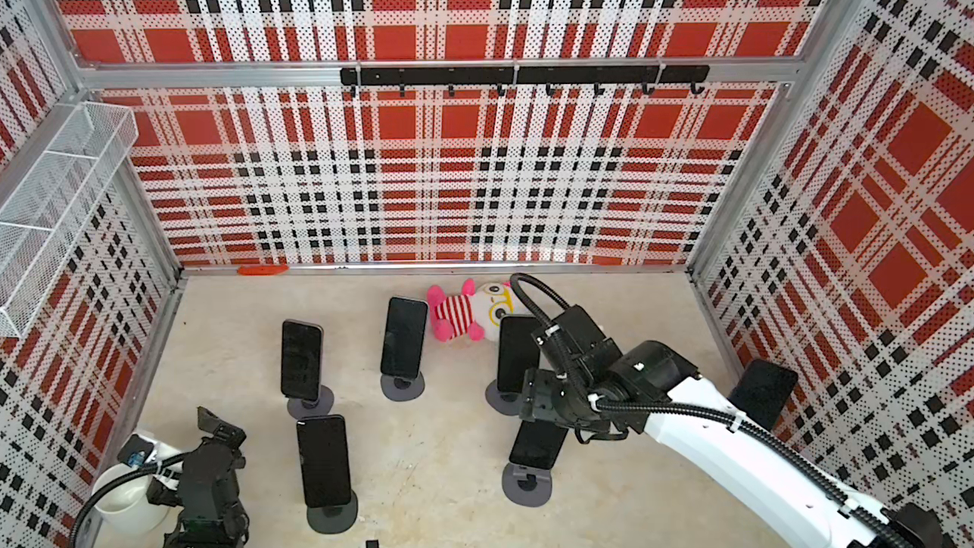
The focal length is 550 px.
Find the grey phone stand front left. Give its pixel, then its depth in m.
(339, 518), 0.882 m
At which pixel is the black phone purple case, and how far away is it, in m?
(326, 475), 0.827 m
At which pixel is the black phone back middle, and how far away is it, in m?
(402, 349), 0.963 m
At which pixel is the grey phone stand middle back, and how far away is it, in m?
(401, 389), 1.030 m
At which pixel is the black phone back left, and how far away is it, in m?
(303, 340), 0.905 m
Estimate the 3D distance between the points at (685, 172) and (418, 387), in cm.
67.3
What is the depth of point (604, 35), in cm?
88.7
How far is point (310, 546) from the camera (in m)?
0.869
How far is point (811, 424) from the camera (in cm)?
93.1
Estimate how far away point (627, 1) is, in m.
0.843
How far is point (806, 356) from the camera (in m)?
0.940
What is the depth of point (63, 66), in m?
0.879
